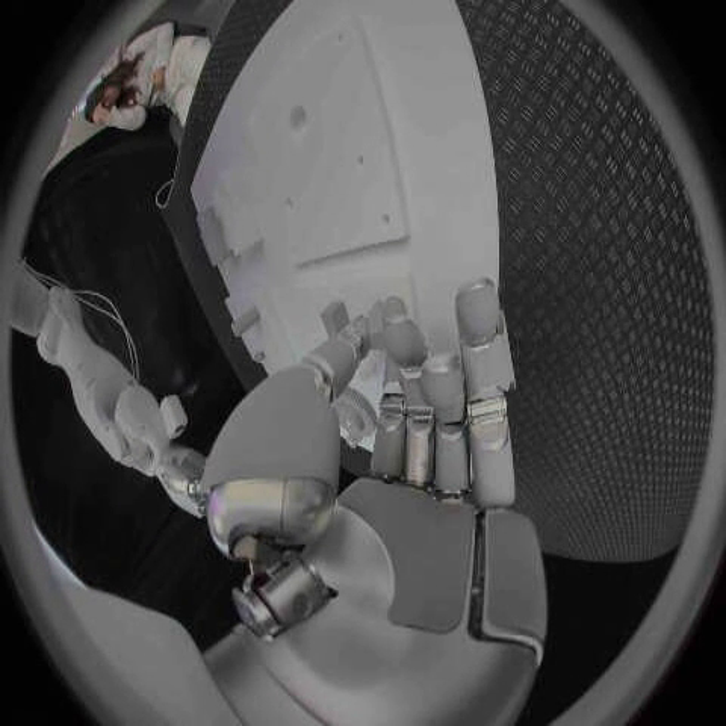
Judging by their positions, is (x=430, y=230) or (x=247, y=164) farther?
(x=247, y=164)

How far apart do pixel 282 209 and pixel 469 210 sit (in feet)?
0.467

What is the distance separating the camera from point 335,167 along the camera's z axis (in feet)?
0.335

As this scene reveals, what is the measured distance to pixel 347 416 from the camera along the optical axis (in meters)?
0.236

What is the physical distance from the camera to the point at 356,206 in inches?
4.34

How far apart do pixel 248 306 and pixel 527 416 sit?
0.325 metres

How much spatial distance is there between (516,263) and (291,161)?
157mm

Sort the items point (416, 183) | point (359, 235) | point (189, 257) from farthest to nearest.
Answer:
1. point (189, 257)
2. point (359, 235)
3. point (416, 183)

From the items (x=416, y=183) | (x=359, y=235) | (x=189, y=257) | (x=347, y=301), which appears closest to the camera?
(x=416, y=183)

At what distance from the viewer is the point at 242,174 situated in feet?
0.482

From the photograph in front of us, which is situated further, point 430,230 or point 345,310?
point 345,310

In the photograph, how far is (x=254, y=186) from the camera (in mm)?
148

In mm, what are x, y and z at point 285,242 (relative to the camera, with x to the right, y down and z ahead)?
(-74, -89, 168)

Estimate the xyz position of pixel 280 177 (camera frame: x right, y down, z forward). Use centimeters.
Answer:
(-6.7, -11.7, 12.7)

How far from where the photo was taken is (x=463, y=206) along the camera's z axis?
87 millimetres

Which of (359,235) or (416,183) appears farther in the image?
(359,235)

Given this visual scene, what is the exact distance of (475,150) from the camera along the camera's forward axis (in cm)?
7.0

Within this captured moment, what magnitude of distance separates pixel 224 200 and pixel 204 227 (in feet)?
0.182

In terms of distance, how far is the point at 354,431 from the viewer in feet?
0.795

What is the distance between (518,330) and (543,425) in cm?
7.5

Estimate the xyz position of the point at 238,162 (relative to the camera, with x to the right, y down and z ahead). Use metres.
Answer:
(-0.127, -0.160, 0.142)

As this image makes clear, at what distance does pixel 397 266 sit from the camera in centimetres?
12.7

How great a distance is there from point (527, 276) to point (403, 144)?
0.089 metres
